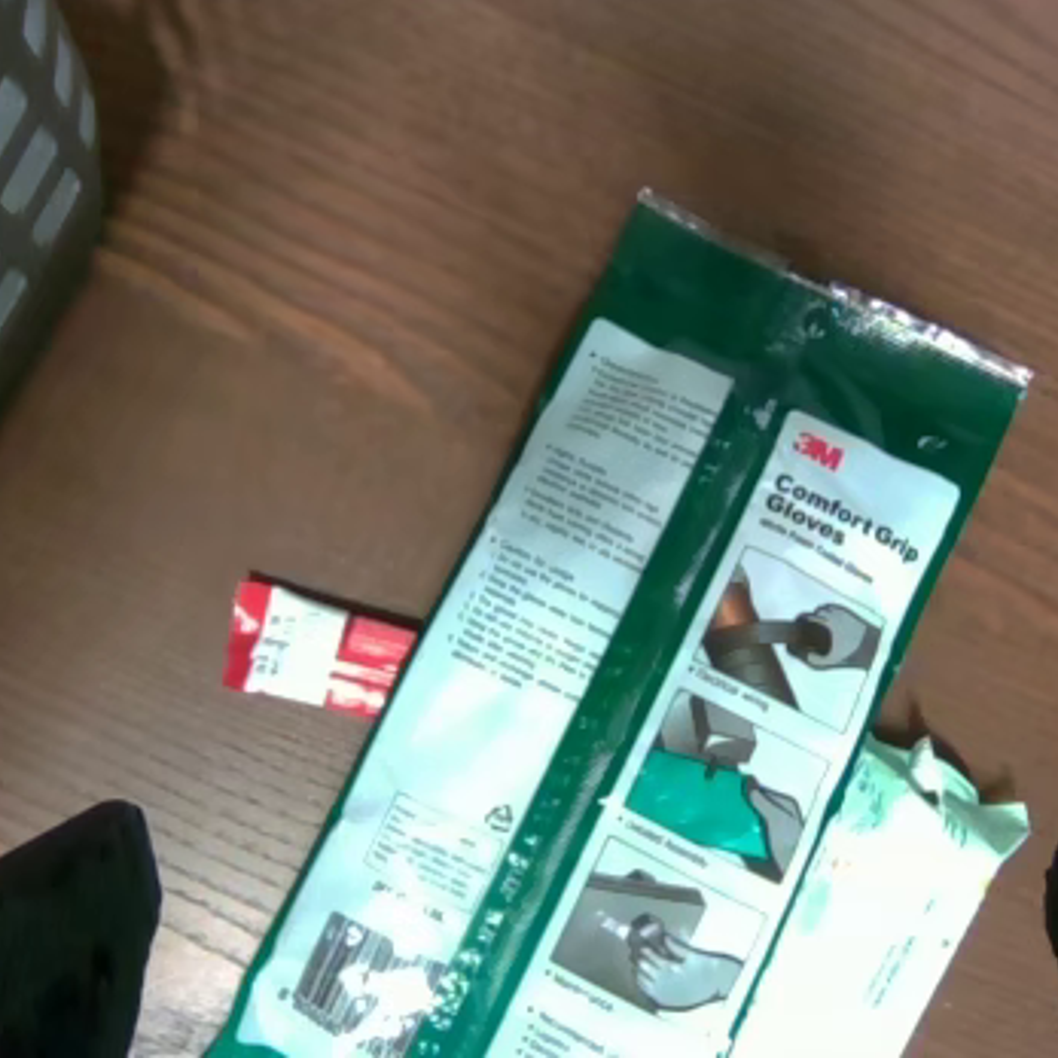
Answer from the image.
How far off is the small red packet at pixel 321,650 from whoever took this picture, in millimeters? Maybe 304 millimeters.
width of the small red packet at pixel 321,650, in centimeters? It's about 3.1 centimeters across.
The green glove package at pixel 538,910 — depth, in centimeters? The green glove package at pixel 538,910 sits about 28.3 centimeters away.
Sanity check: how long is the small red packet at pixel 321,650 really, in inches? Roughly 2.1 inches.
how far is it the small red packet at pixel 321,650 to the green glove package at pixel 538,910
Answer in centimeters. They're about 10.0 centimeters apart.
